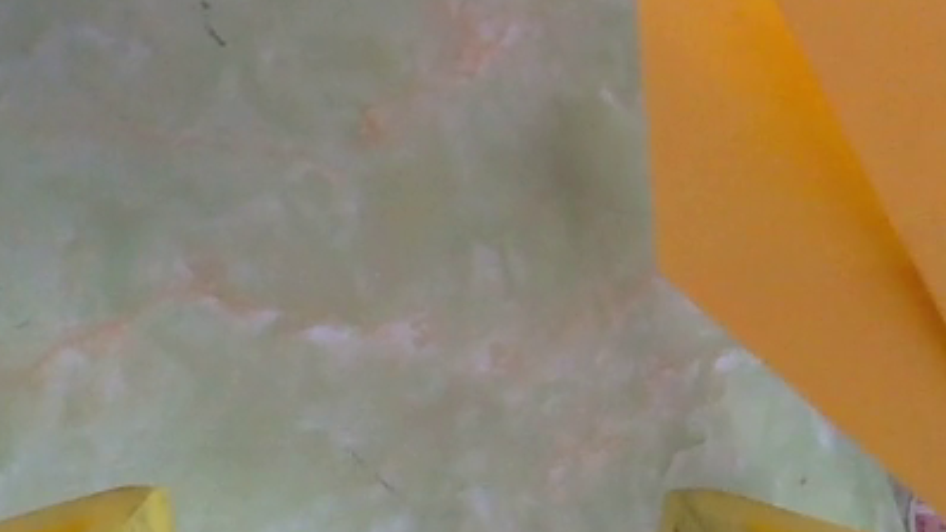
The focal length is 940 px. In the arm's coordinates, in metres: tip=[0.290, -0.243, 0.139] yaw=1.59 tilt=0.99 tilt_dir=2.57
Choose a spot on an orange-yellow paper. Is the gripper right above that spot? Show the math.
Orange-yellow paper: pixel (866, 157)
Going straight down, the gripper lands at: (18, 449)
Error right in the image ≈ 0.158 m
Error up in the image ≈ 0.070 m
Image right, in the arm's axes = (cos(yaw), sin(yaw)) = (cos(1.59), sin(1.59)) = (-0.019, 1.000)
Image up, in the arm's axes = (-sin(yaw), cos(yaw)) = (-1.000, -0.019)
Move = error right · image right + error up · image up = 0.158 · (-0.019, 1.000) + 0.070 · (-1.000, -0.019) = (-0.073, 0.157) m
New position = tip + move = (0.290, -0.243) + (-0.073, 0.157) = (0.217, -0.086) m
Distance to move = √((-0.073)² + 0.157²) = 0.173 m
Lined up (within 0.02 m)? 0.173 ≥ 0.02, so no
